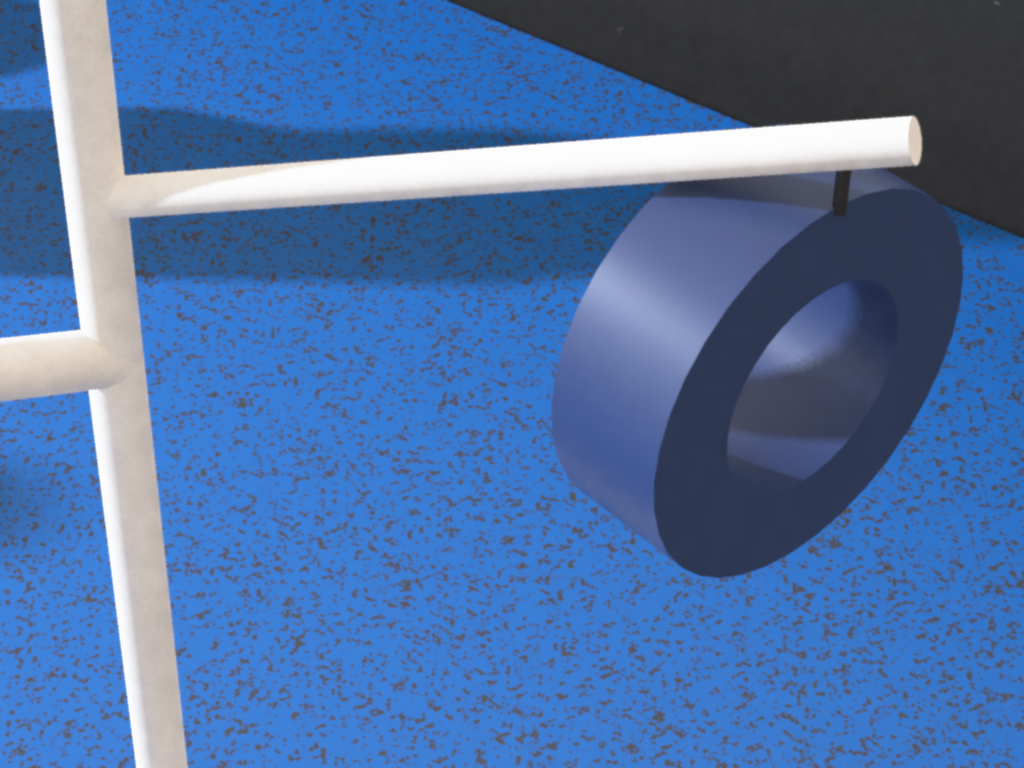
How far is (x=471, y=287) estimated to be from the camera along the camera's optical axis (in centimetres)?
82.5

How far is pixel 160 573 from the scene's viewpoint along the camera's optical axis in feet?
1.265

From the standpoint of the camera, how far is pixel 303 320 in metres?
0.810

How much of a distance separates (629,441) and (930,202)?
5.1cm

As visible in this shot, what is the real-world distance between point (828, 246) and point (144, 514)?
0.409ft

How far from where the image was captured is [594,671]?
0.690m

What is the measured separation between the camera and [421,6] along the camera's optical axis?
964 millimetres

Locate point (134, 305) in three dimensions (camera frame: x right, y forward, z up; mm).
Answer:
(-54, 353, 11)

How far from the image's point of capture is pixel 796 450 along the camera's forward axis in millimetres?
334

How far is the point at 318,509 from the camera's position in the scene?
740 millimetres

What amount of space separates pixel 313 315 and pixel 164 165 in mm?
104

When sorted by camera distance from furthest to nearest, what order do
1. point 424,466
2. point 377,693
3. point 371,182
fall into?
point 424,466 → point 377,693 → point 371,182

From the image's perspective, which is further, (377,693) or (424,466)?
(424,466)

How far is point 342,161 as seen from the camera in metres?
0.324

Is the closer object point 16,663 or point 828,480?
point 828,480

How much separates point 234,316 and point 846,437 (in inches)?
19.62

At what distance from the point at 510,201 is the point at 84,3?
1.798 feet

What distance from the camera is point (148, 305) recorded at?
81.5cm

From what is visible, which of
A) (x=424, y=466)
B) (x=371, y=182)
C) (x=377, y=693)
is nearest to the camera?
(x=371, y=182)

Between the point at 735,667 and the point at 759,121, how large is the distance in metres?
0.338

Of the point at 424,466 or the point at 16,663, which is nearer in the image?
the point at 16,663

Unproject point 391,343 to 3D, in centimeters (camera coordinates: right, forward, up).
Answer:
(-3.9, 80.1, 1.3)

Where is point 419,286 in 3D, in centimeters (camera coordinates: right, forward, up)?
(-3.1, 82.5, 3.3)
